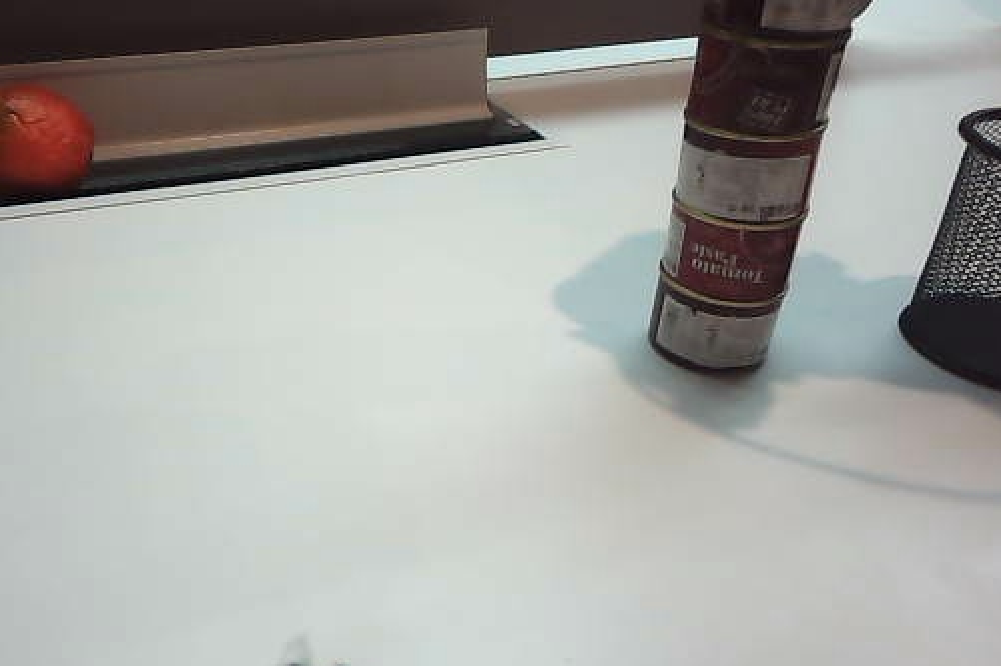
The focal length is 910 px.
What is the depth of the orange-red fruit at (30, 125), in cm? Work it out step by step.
Actual size: about 6.2 cm
Endpoints: (30, 85), (30, 191)
Apparent size = 191 - 85 = 106 px
Distance from the camera = focal length * actual size / apparent size = 910 * 6.2 / 106 = 53.2 cm
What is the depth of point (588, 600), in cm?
28.5
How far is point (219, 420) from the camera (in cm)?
36.1
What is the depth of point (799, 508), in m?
0.323
